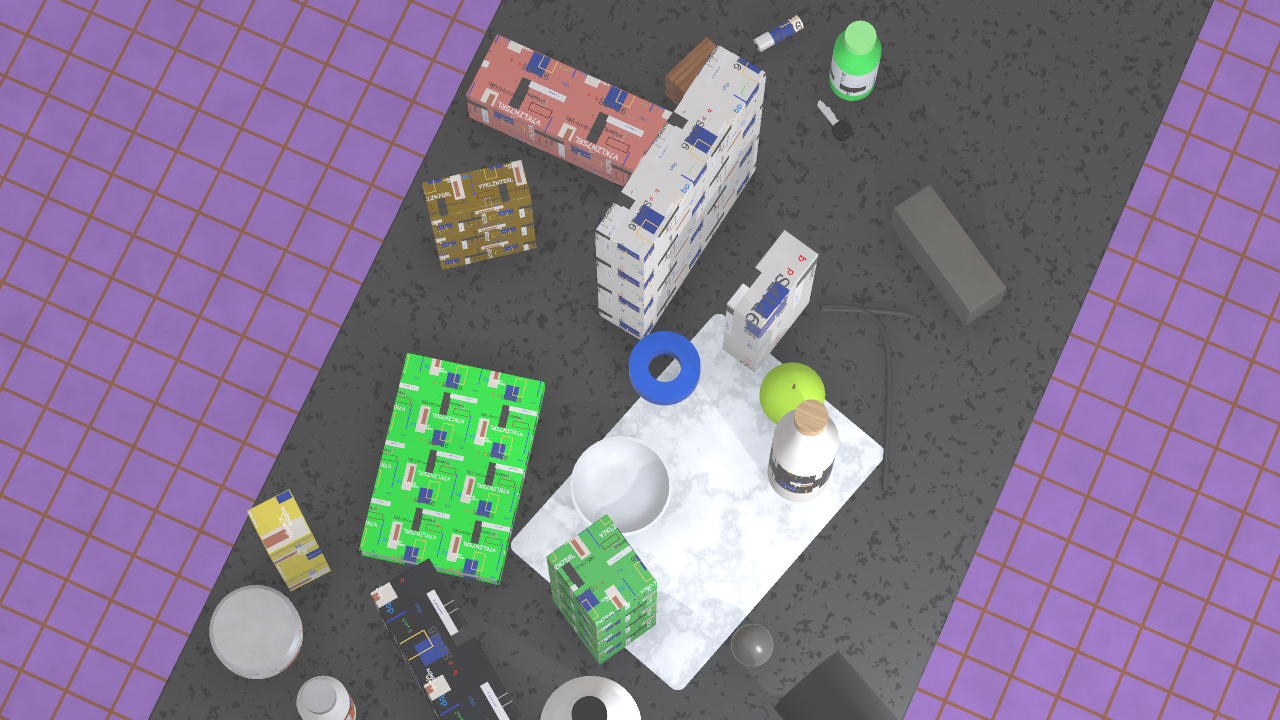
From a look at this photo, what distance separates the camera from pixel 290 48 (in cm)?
396.4

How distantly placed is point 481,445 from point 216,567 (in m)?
0.88

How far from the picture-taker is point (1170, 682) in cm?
376.6

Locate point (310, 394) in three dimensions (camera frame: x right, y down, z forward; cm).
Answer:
(-31.8, 3.3, 305.0)

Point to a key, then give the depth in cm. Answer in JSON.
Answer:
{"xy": [837, 124], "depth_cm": 311.5}

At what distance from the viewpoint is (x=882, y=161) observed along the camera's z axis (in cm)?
310.9

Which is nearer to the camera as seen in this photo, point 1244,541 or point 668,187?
point 668,187

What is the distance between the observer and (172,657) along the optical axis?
3.77 metres

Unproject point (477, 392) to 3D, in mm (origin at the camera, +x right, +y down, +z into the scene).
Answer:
(-155, 31, 3025)

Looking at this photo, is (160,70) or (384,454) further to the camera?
(160,70)

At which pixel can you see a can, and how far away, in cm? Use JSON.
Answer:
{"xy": [256, 632], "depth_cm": 295.7}

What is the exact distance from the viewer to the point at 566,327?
3067 mm

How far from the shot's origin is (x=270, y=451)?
12.584 ft

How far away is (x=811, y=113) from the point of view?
3.12 metres

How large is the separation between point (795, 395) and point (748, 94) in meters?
0.32

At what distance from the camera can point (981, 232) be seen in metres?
3.09

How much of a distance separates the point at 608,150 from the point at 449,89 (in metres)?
0.95

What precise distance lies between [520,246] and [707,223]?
19.0 centimetres

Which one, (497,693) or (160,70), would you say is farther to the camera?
(160,70)
